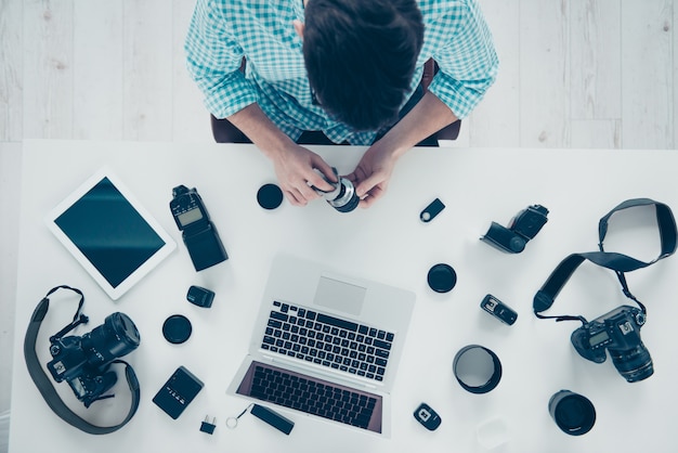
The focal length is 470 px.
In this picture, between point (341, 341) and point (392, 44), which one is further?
point (341, 341)

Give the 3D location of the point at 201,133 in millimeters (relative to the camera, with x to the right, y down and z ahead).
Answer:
(-521, -352, 1790)

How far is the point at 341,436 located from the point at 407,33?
89cm

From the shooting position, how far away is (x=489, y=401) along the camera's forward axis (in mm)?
1097

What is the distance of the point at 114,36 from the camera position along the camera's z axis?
5.87ft

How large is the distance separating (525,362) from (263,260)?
2.16 feet

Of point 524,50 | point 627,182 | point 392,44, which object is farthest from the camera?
point 524,50

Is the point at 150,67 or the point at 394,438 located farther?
the point at 150,67

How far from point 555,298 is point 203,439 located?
2.92 feet

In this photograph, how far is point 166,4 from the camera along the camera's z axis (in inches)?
70.1

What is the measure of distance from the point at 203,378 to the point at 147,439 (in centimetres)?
19

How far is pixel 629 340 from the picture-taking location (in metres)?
1.01

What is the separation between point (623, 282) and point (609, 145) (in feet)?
2.99

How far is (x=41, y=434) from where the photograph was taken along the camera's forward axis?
44.2 inches

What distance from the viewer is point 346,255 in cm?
111

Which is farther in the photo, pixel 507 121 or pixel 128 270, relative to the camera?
pixel 507 121

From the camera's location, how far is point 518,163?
1.09 metres

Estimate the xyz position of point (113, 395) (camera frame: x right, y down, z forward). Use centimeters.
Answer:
(-54, 40, 113)

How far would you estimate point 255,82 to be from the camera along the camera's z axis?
115cm

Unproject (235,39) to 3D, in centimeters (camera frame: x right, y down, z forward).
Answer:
(-20, -37, 93)

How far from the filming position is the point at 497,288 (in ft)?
3.62

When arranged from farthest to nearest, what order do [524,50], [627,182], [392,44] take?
[524,50] > [627,182] > [392,44]

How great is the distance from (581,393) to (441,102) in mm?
752
